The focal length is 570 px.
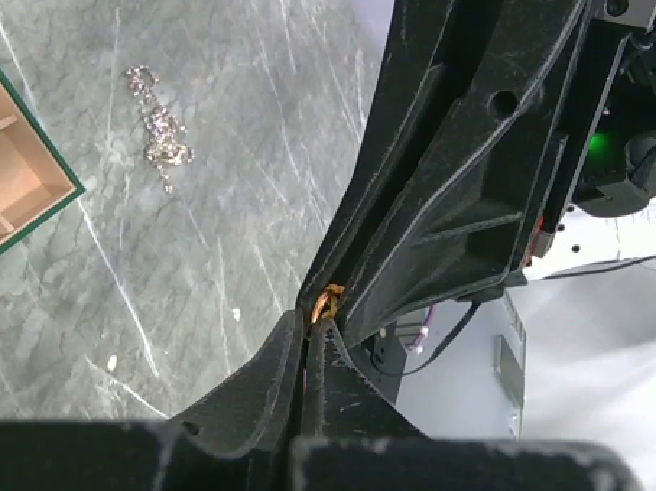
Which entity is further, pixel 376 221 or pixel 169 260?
pixel 169 260

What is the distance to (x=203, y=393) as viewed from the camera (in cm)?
35.5

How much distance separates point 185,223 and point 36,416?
5.84 inches

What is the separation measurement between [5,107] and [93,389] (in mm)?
143

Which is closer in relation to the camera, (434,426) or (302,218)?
(302,218)

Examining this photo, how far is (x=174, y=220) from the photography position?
1.182 feet

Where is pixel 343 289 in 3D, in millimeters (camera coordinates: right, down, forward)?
(4, 12, 156)

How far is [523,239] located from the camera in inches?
7.33

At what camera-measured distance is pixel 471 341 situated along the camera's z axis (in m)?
0.815

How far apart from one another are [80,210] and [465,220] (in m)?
0.217

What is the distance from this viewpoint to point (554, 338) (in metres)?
1.173

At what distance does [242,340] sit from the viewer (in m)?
0.394

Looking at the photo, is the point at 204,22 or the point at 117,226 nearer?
the point at 117,226

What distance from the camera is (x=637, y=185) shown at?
0.279 meters

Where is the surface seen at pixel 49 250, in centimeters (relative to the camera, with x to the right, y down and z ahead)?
(-13.9, 0.3, 28.3)

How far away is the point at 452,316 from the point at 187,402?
490 millimetres

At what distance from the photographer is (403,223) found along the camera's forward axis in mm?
151

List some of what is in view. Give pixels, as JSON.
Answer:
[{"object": "fine pale chain", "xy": [158, 129]}]
